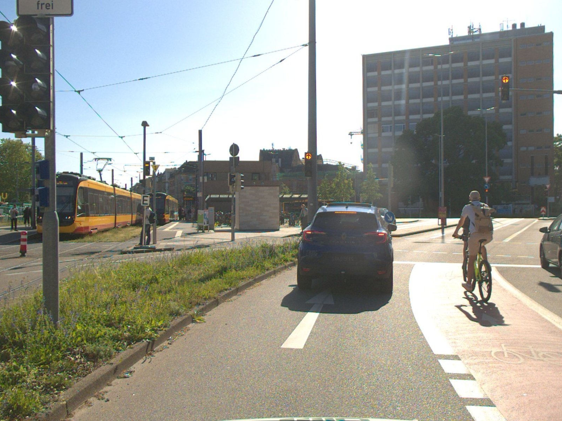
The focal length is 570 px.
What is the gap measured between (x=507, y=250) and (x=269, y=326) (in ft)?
51.3

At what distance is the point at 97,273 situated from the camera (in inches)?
380

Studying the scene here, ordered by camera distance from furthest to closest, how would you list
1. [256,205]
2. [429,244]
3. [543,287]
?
[256,205] > [429,244] > [543,287]

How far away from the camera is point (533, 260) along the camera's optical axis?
1691cm

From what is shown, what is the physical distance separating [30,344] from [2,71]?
2.56 m

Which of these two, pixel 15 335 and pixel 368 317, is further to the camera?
pixel 368 317

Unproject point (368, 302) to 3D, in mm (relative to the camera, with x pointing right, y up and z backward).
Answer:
(1446, -1444, -9317)

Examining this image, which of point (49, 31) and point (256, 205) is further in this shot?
point (256, 205)

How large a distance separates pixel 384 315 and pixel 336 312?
27.8 inches

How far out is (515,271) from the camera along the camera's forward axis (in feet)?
46.1

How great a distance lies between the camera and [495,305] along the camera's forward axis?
9116 mm

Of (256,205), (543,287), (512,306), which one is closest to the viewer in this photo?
(512,306)

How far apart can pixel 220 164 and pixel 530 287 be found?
6568 cm

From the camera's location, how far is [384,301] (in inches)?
372

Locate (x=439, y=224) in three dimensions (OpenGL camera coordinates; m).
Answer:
(11.45, -0.96, -40.64)

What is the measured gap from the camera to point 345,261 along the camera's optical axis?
10.1 meters

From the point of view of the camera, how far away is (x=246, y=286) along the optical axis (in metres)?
10.5

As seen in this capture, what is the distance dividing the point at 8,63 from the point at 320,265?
602 cm

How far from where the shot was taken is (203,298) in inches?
335

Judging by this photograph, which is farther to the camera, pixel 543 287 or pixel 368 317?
pixel 543 287

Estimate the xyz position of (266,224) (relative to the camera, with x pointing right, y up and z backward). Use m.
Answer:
(-0.94, -0.87, -37.99)

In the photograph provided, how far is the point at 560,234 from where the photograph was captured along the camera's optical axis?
1340 centimetres

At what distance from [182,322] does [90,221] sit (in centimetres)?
2722
